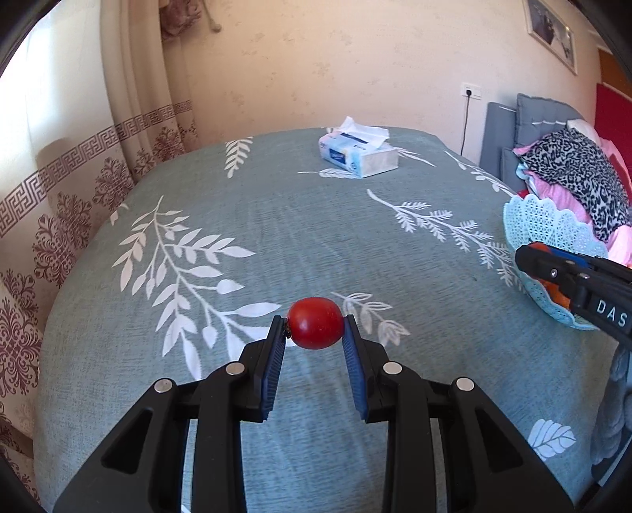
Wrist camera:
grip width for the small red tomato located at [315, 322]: 1.0 in
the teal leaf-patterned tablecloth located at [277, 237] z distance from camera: 11.1 in
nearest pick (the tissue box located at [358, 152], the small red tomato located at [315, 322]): the small red tomato
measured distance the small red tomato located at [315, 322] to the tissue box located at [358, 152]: 12.8 in
